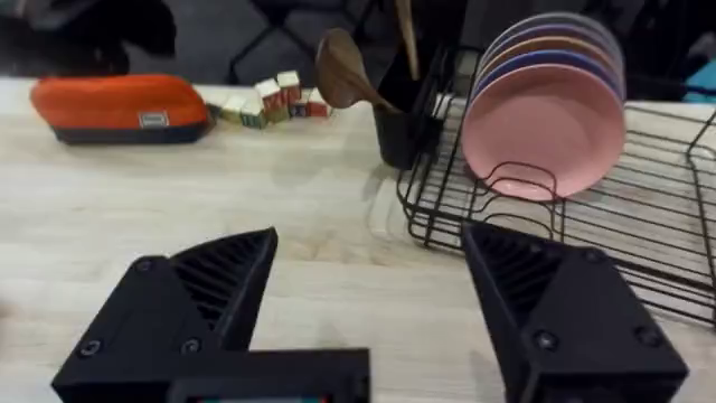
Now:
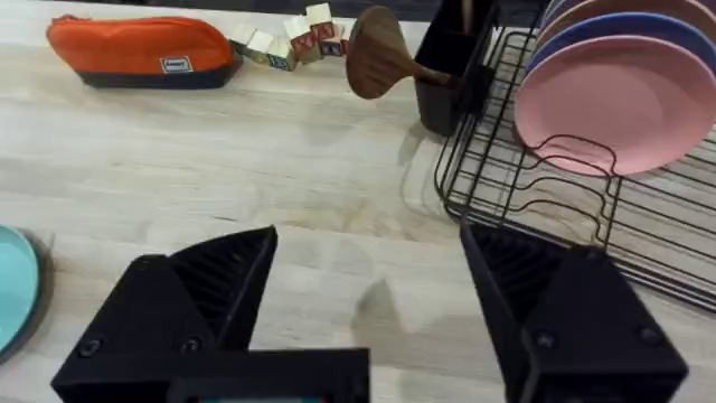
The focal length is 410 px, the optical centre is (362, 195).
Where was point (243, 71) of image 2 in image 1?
[216, 130]
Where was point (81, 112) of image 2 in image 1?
[50, 166]
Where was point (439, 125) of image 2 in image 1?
[398, 161]
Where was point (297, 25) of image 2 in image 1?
[268, 87]
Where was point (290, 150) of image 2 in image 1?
[258, 192]
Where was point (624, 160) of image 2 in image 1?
[563, 180]
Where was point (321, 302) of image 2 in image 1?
[288, 330]
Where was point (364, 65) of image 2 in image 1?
[330, 79]
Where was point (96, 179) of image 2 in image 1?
[56, 225]
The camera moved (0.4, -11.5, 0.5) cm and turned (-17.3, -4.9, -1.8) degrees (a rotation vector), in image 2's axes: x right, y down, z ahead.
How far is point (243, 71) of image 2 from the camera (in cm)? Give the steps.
Same point in image 1: (216, 130)
Lens distortion: small
With the camera's turn undone = (216, 130) rotated by (17.3, 4.9, 1.8) degrees = (246, -8)
Shift in y = -8 − 71 = -79 px
Pixels from centre = -8 − 195 = -203 px
Depth = (focal length × move down − pixels from centre × move ahead) ÷ shift = (410 × (-11.5) − (-203) × 0.5) ÷ (-79) = (-4715 − (-101.5)) ÷ (-79) = -4613.5 ÷ (-79) = 58.4 cm
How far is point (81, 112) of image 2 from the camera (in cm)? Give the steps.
Same point in image 1: (50, 166)
Lens distortion: small
With the camera's turn undone = (50, 166) rotated by (17.3, 4.9, 1.8) degrees = (86, 31)
Shift in y = 31 − 112 = -81 px
Pixels from centre = 31 − 195 = -164 px
Depth = (focal length × move down − pixels from centre × move ahead) ÷ shift = (410 × (-11.5) − (-164) × 0.5) ÷ (-81) = (-4715 − (-82)) ÷ (-81) = -4633 ÷ (-81) = 57.2 cm
